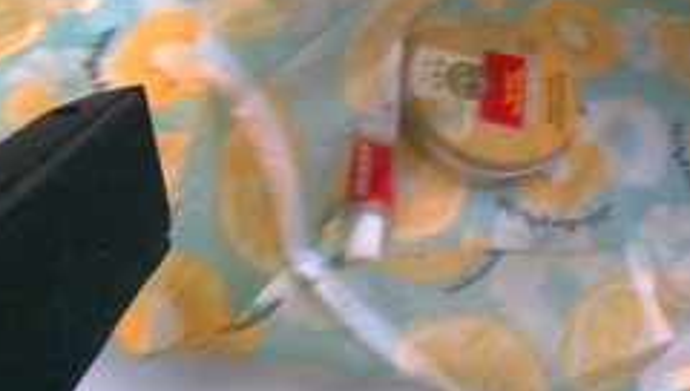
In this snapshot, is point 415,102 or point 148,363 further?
point 415,102

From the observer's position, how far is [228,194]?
167 millimetres

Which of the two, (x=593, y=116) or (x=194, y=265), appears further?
(x=593, y=116)

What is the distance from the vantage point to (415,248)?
0.234 m

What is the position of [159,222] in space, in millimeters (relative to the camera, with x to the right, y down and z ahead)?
(-25, 4, 91)

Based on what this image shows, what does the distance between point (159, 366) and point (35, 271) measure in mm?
151

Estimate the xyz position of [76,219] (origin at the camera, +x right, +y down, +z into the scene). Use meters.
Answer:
(-0.030, 0.003, 0.075)

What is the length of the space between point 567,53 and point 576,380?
0.164 meters

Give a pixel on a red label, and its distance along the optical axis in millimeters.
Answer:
[493,96], 240 millimeters

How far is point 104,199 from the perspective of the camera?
0.079 metres

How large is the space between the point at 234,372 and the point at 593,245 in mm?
142

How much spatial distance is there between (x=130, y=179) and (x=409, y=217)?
0.539 feet

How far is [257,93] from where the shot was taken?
0.535 ft

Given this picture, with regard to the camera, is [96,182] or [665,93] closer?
[96,182]

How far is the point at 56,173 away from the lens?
0.072 meters

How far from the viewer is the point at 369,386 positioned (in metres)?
0.213

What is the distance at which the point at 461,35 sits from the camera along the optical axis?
0.253 metres

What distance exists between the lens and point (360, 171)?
223mm

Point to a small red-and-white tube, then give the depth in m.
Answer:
[372,176], 0.223 m
